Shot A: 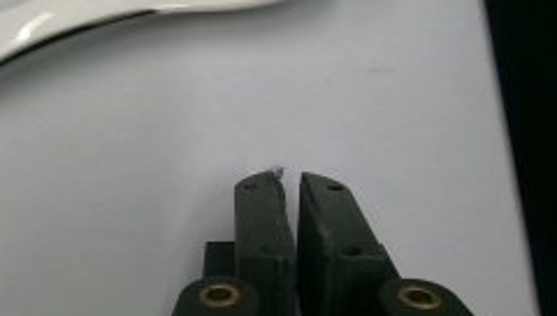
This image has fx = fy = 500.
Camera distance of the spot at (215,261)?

Around 8.8 centimeters.

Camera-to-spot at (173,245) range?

Around 11.0 centimeters.

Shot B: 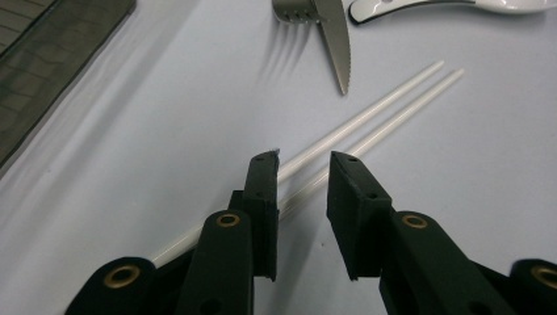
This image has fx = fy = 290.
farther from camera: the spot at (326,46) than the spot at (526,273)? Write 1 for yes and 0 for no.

1

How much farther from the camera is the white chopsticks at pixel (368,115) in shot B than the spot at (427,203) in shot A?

2.2 centimeters.

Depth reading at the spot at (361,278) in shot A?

Around 7.1 centimeters.

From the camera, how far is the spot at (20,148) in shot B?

Around 12.9 centimeters.

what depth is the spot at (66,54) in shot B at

Around 13.3 centimeters.

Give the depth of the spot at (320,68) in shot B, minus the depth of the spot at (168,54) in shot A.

2.1 centimeters.

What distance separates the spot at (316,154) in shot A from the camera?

Around 12.3 centimeters.

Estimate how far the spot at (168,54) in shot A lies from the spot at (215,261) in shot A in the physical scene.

Around 6.4 centimeters.

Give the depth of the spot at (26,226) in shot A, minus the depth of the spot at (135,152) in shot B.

-2.5 centimeters.

